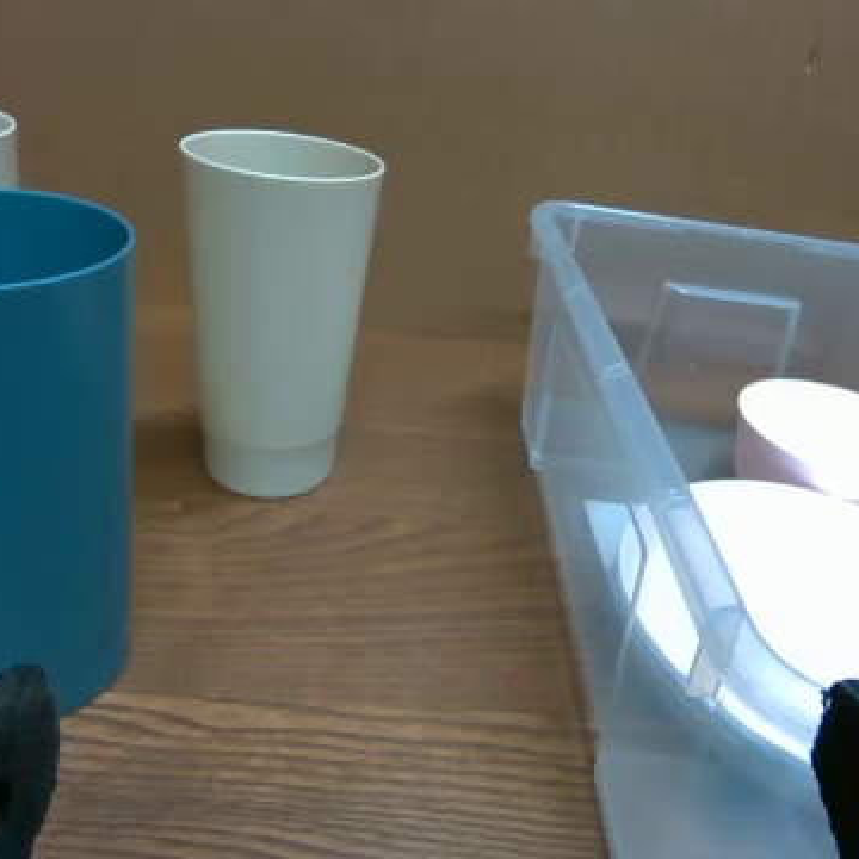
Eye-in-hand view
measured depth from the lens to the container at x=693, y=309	49.2 cm
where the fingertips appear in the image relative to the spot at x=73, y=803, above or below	above
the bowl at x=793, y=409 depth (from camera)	48.0 cm
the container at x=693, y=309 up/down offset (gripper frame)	7.4 cm down
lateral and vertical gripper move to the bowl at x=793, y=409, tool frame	21.6 cm right, 12.6 cm down
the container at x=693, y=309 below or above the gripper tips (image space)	above
